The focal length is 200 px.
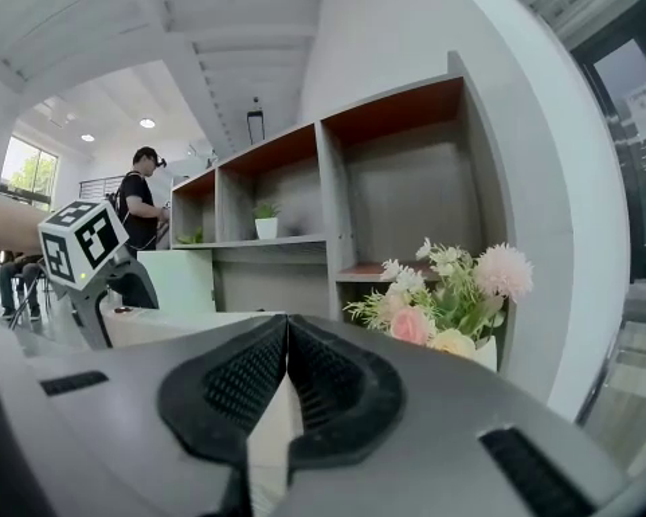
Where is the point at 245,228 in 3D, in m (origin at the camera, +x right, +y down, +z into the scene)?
(-0.221, -0.080, 0.541)

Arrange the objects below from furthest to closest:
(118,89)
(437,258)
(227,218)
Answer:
(118,89)
(227,218)
(437,258)

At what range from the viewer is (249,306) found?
0.619 m

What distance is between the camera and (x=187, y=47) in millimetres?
889

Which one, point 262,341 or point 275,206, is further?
point 275,206

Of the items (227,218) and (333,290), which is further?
(227,218)

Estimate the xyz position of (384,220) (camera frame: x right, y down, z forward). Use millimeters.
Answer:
(127, -73, 405)

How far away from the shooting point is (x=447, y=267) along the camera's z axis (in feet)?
0.747

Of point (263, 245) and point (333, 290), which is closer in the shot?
point (333, 290)

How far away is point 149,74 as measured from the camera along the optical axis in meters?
1.703

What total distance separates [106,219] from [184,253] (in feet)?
1.535

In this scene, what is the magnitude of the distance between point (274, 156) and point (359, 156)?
0.663 feet

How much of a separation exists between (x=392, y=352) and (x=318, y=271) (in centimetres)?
41.0

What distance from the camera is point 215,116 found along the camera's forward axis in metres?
2.019

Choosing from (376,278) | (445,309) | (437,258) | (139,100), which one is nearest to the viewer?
(445,309)

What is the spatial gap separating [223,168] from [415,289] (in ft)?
1.664

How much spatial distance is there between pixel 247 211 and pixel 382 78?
652 millimetres

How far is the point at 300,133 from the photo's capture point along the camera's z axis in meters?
0.343

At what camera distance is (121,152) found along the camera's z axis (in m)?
3.638

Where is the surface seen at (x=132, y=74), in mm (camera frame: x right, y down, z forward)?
(-3117, -2942, 1542)

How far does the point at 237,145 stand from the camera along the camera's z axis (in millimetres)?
2996

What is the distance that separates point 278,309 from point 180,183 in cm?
53.2

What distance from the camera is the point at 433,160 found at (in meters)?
0.342
